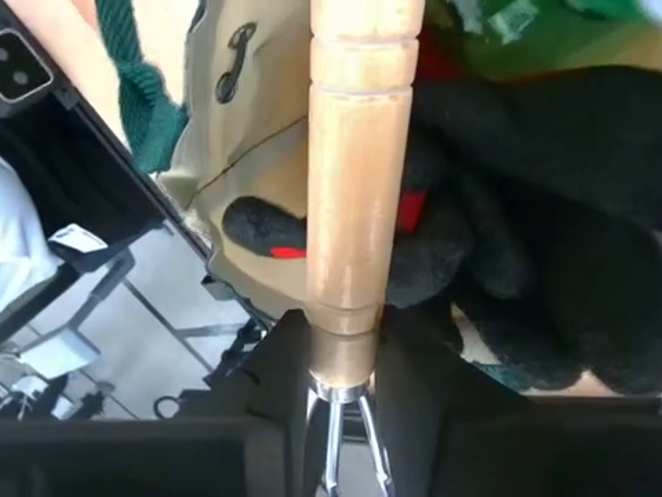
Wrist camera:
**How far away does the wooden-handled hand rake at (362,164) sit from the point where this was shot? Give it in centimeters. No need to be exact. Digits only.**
8

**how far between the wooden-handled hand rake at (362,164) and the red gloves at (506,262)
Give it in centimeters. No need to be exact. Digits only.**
7

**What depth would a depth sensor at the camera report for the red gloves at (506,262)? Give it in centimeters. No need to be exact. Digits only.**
13

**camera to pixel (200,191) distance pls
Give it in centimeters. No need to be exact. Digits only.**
15

